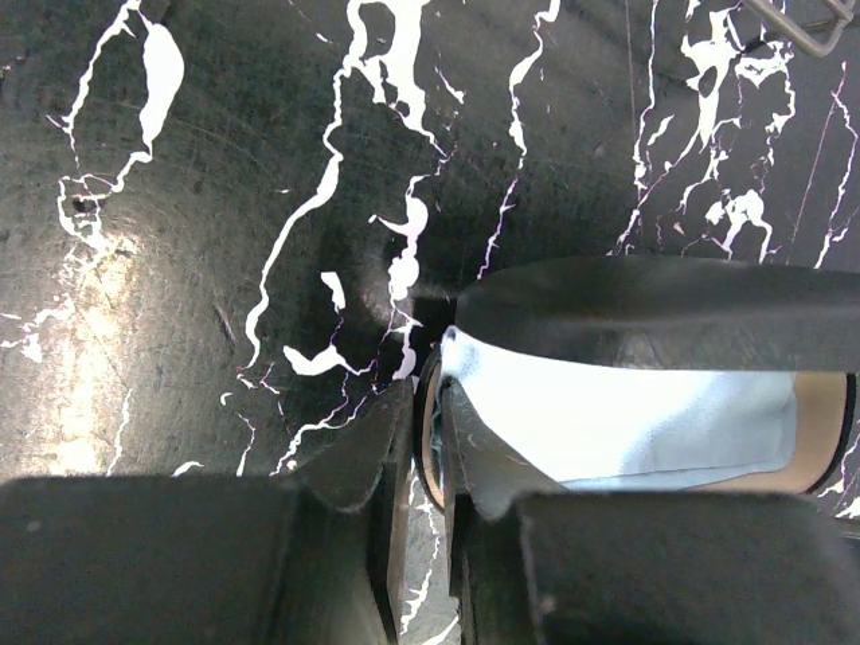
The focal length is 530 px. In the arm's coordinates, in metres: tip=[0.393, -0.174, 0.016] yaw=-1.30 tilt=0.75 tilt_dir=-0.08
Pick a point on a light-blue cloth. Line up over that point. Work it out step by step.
Light-blue cloth: at (608, 429)
Where the gripper would land: (425, 395)
Gap right in the image ≈ 0.059 m
Gap up in the image ≈ -0.014 m
Image right, in the arm's axes = (cos(yaw), sin(yaw)) = (cos(-1.30), sin(-1.30)) = (0.267, -0.964)
Image up, in the arm's axes = (-sin(yaw), cos(yaw)) = (0.964, 0.267)
Move = gap right × image right + gap up × image up = 0.059 × (0.267, -0.964) + (-0.014) × (0.964, 0.267) = (0.002, -0.061) m
Target = tip + move = (0.393, -0.174) + (0.002, -0.061) = (0.395, -0.235) m
Length of the move = √(0.002² + (-0.061)²) = 0.061 m
Lined up to begin with (within 0.02 m)? 0.061 ≥ 0.02, so no
